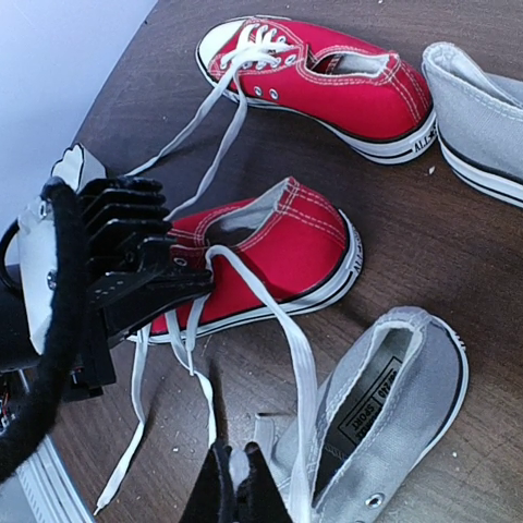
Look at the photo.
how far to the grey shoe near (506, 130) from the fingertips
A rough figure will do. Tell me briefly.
It's 16 cm.
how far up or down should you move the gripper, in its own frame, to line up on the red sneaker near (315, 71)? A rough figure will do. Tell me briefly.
Go 11 cm up.
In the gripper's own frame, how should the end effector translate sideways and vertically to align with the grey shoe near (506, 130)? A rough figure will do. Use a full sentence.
It's 12 cm right and 9 cm up in the gripper's frame.
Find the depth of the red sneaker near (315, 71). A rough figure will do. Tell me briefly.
Somewhere near 21 cm.
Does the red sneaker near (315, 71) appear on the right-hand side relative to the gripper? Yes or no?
yes
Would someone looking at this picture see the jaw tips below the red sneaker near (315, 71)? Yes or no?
Yes.
